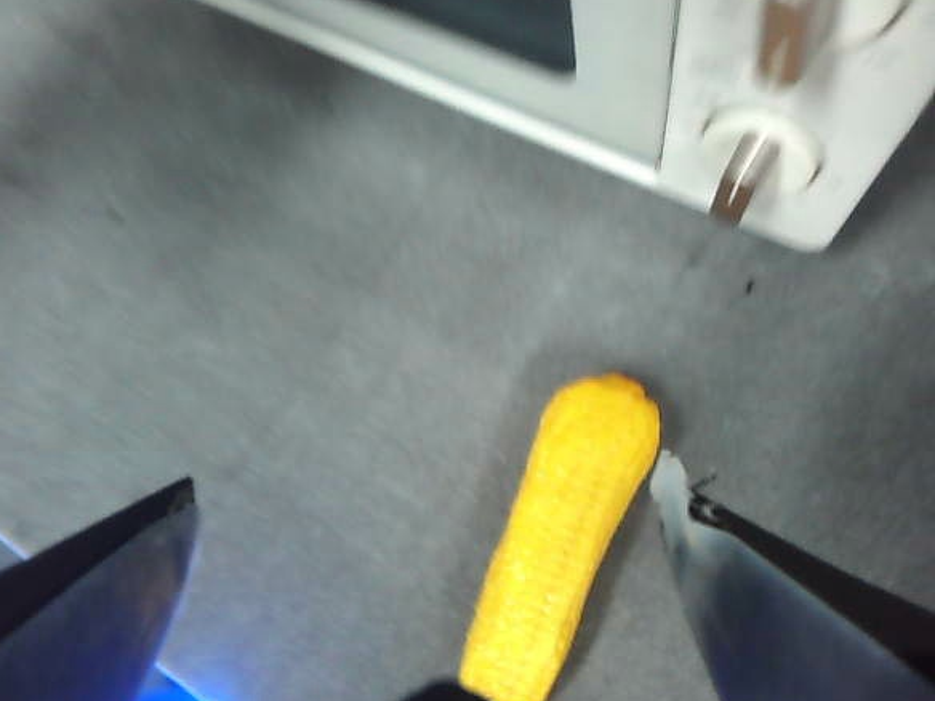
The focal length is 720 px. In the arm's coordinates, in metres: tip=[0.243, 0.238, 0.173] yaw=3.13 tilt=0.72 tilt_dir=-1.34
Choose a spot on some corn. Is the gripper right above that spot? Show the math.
Corn: pixel (567, 538)
Spot straight below the gripper: (509, 550)
Offset right in the image: about 0.022 m
Offset up in the image: about 0.003 m
Image right, in the arm's axes = (cos(yaw), sin(yaw)) = (cos(3.13), sin(3.13)) = (-1.000, 0.012)
Image up, in the arm's axes = (-sin(yaw), cos(yaw)) = (-0.012, -1.000)
Move = offset right * image right + offset up * image up = 0.022 * (-1.000, 0.012) + 0.003 * (-0.012, -1.000) = (-0.022, -0.003) m
Goal = tip + move = (0.243, 0.238) + (-0.022, -0.003) = (0.221, 0.235) m
Distance to move = sqrt((-0.022)^2 + (-0.003)^2) = 0.022 m
Lined up (within 0.02 m)? 0.022 >= 0.02, so no
